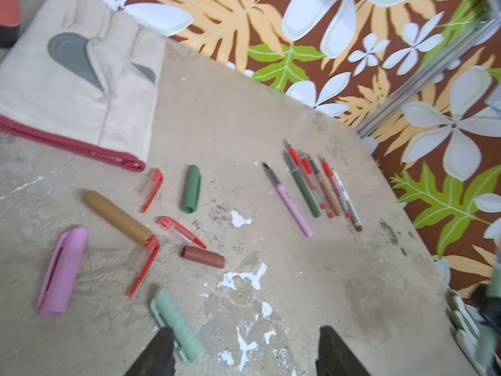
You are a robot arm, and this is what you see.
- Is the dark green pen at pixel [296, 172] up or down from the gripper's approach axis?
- down
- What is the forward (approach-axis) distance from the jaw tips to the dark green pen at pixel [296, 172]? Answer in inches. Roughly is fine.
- about 13 inches
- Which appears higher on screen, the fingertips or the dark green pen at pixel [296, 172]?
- the dark green pen at pixel [296, 172]
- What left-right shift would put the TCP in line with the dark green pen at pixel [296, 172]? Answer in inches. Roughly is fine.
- 3 inches to the right
